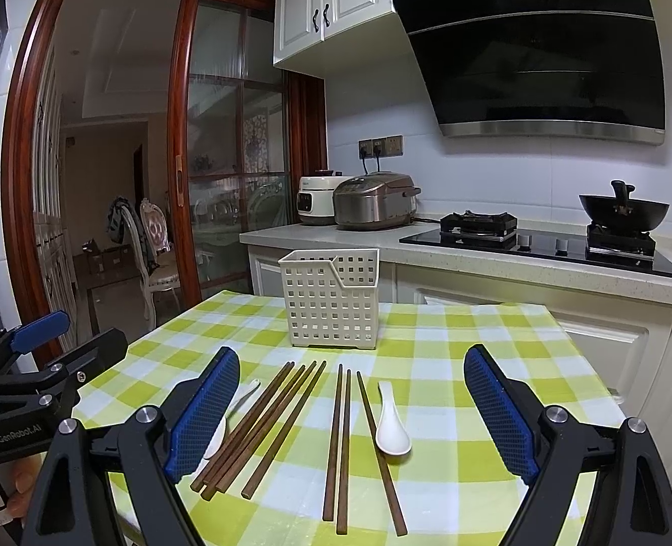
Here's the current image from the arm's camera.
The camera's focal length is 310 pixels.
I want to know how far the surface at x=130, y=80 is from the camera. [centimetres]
300.6 centimetres

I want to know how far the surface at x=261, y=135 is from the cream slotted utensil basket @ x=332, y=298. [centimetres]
134.8 centimetres

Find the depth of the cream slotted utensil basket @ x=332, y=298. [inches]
18.6 inches

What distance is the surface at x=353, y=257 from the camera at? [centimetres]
52.7 centimetres

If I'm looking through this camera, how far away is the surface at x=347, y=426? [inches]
12.6 inches

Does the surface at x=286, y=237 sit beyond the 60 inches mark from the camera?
nope

